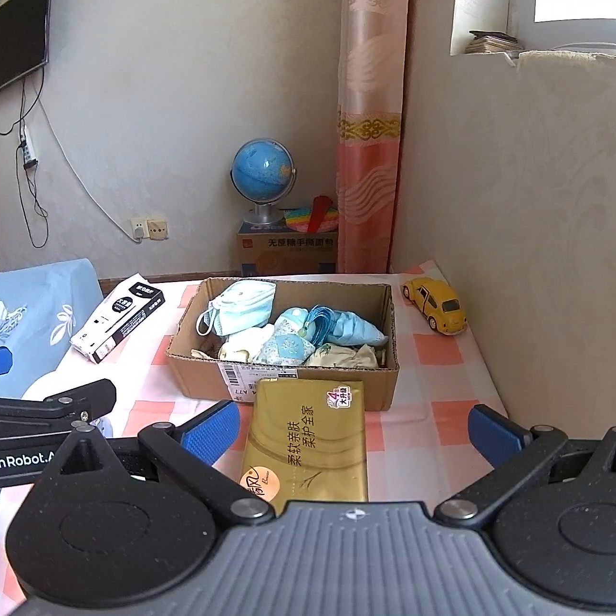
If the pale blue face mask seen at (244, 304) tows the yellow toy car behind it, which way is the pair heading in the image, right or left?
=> left
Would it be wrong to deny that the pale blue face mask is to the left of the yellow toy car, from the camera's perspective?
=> yes
